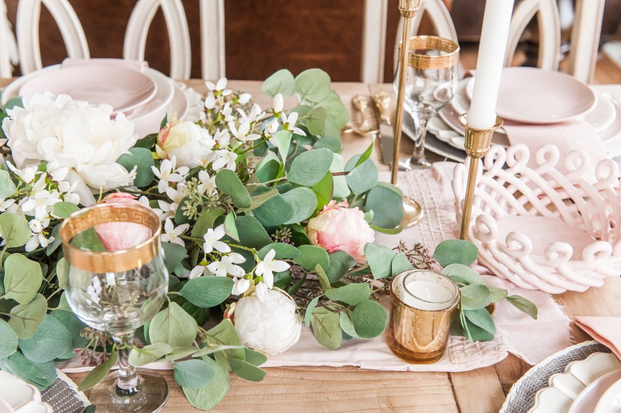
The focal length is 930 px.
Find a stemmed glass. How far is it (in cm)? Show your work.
Location: (427, 87)
Endpoints: (411, 169), (436, 36)
Apparent size = sqrt((436 - 411)^2 + (169 - 36)^2) = 135 px
Real size ≈ 16.5 cm
Depth = focal length * real size / apparent size = 930 * 16.5 / 135 = 113.7 cm
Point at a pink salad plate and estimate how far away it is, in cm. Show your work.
Location: (96, 85)
Endpoints: (25, 82), (156, 90)
Apparent size = sqrt((156 - 25)^2 + (90 - 82)^2) = 131 px
Real size ≈ 18.0 cm
Depth = focal length * real size / apparent size = 930 * 18.0 / 131 = 127.8 cm
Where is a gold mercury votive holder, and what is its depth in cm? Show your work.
Location: (421, 314)
Endpoints: (413, 362), (427, 269)
Apparent size = sqrt((427 - 413)^2 + (362 - 269)^2) = 94 px
Real size ≈ 8.7 cm
Depth = focal length * real size / apparent size = 930 * 8.7 / 94 = 86.1 cm
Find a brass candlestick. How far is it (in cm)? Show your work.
Location: (475, 153)
Endpoints: (463, 239), (496, 117)
Apparent size = sqrt((496 - 463)^2 + (239 - 117)^2) = 126 px
Real size ≈ 11.9 cm
Depth = focal length * real size / apparent size = 930 * 11.9 / 126 = 87.8 cm
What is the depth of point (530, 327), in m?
0.90
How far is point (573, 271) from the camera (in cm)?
89.2
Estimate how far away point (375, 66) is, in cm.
164.3
